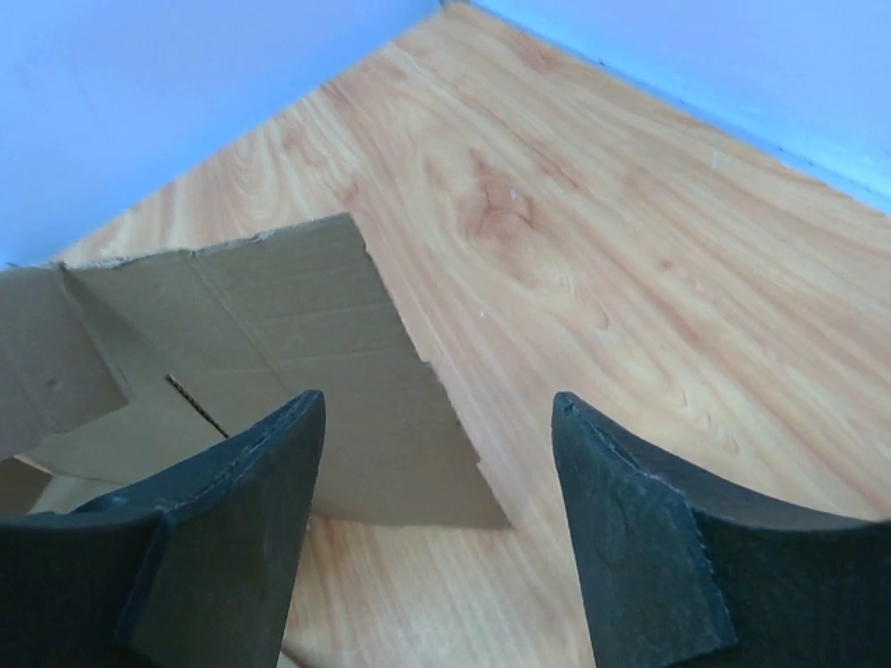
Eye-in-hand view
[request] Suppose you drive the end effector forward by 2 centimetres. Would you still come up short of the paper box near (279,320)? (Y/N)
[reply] Y
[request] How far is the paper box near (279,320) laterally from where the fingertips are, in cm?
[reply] That's 4.7 centimetres left.
